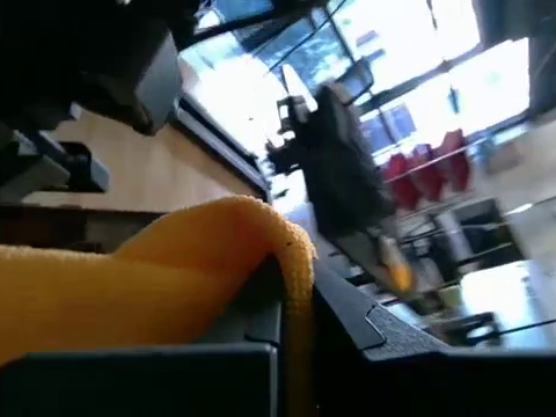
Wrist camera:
Q: Quick sanity check: the spot at (330,336) more than 0.09 m out from the camera? Reply YES or NO.
A: NO.
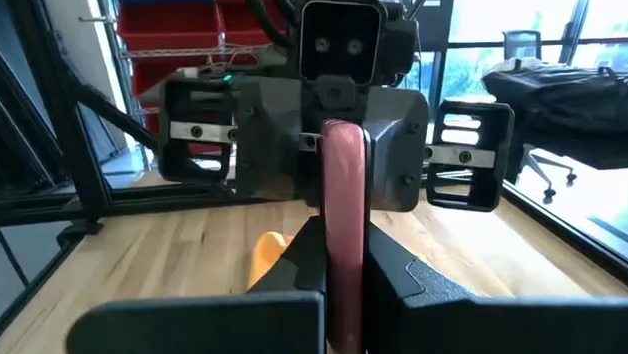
Q: Quick sanity check: the spot at (155,52) more than 0.8 m out from the camera? Reply YES or NO.
A: YES.
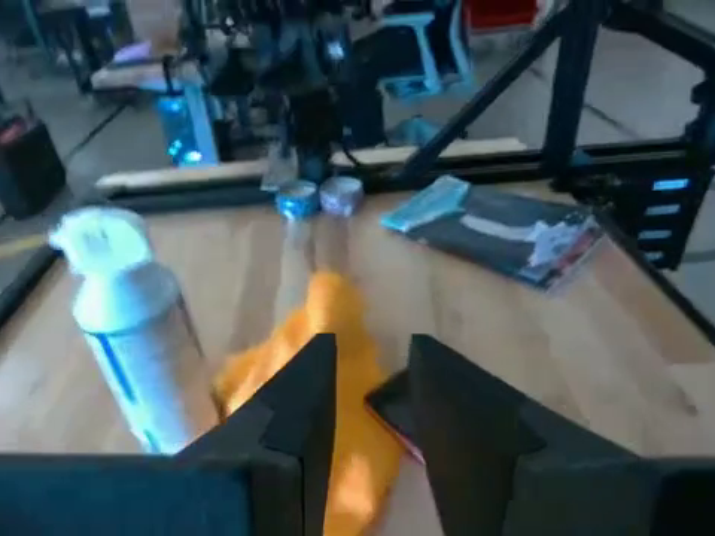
Q: Quick sanity check: the spot at (61,237) more than 0.2 m out from the camera? Reply YES or NO.
A: YES.
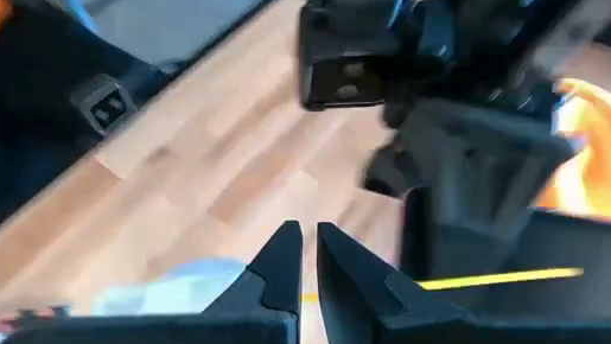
Q: Quick sanity check: the spot at (95,208) more than 0.7 m out from the camera? Reply YES or NO.
A: NO.
